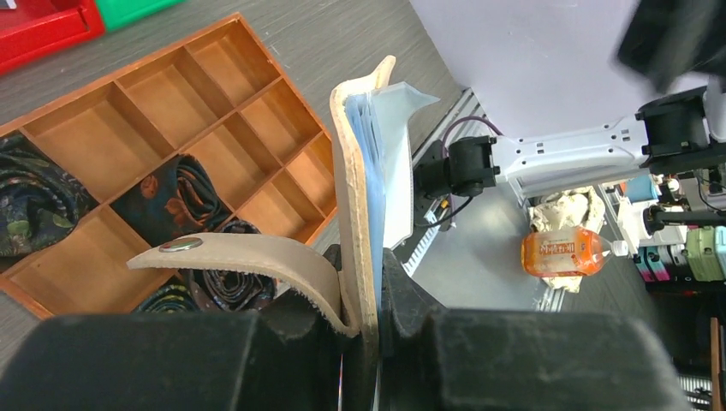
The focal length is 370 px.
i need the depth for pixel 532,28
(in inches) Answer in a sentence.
Looking through the camera, pixel 532,28 is about 27.1 inches away.

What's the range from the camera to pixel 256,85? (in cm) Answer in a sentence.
Looking through the camera, pixel 256,85 is about 48.1 centimetres away.

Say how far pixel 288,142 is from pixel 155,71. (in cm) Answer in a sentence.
In the real scene, pixel 288,142 and pixel 155,71 are separated by 17.2 centimetres, point to point.

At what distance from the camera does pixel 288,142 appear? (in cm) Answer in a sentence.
Looking through the camera, pixel 288,142 is about 49.9 centimetres away.

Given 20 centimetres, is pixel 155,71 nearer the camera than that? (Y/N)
N.

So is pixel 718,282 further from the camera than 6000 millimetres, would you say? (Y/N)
N.

